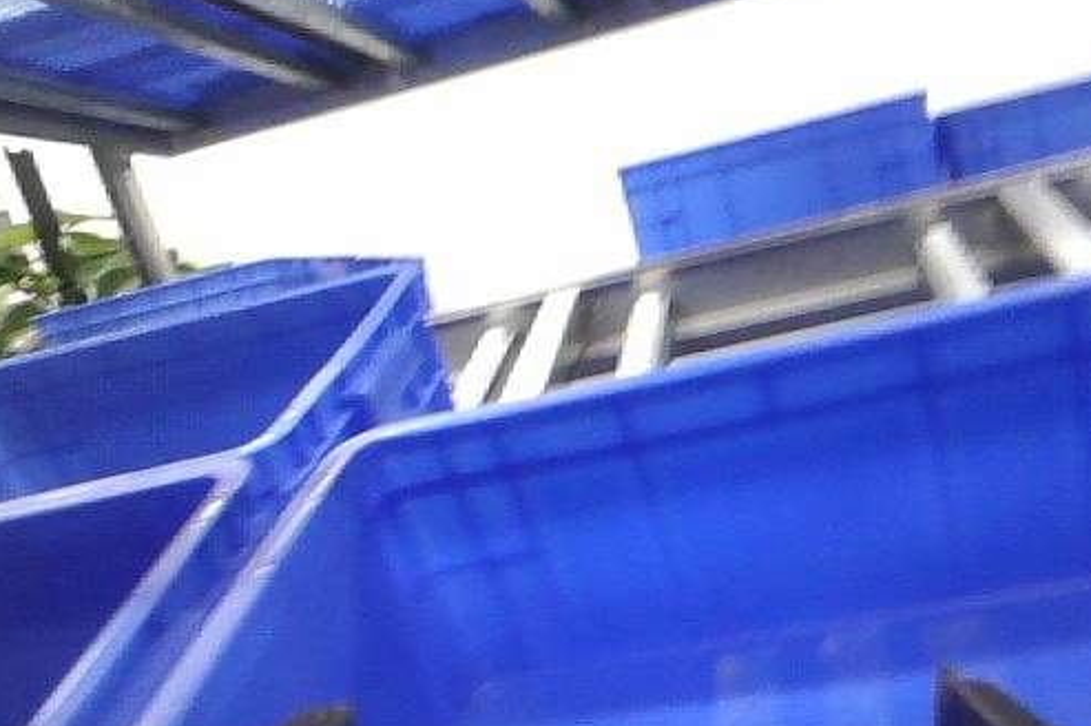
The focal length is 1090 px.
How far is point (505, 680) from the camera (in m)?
0.60
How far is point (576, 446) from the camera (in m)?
0.53
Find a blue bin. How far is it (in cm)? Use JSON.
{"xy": [636, 627], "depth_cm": 57.6}
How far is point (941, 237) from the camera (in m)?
1.10
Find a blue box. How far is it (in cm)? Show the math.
Position in the image: (828, 167)
Edges: (633, 215), (933, 139)
Apparent size = √((933 − 633)² + (215 − 139)²) = 309 px
Actual size ≈ 41.4 cm
Distance = focal length × actual size ÷ apparent size = 1090 × 41.4 ÷ 309 = 146.0 cm
